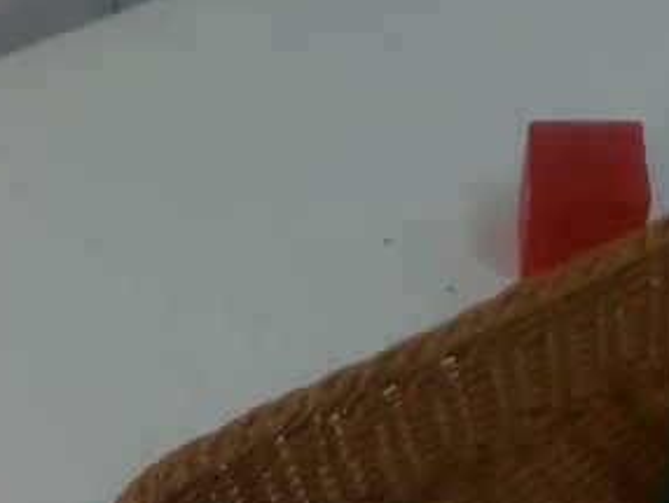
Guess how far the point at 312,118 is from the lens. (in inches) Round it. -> 28 inches, roughly.
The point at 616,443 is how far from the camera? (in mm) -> 553 millimetres or so.
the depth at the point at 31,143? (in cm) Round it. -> Maybe 71 centimetres.
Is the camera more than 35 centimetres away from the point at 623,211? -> yes
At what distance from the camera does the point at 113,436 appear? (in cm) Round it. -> Somewhere near 57 centimetres.
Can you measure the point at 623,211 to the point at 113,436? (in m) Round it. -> ~0.23 metres
